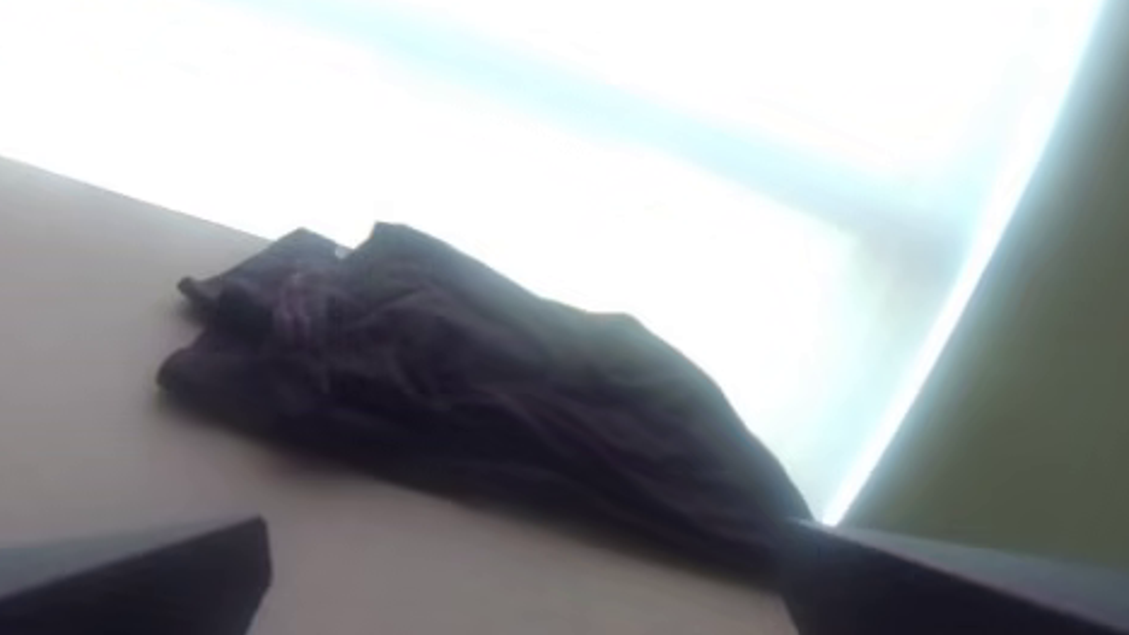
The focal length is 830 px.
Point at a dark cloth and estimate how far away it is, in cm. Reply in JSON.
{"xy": [493, 377], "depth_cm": 41.0}
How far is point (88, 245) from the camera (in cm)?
42.7
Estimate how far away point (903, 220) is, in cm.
70.8
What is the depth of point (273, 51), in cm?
60.3
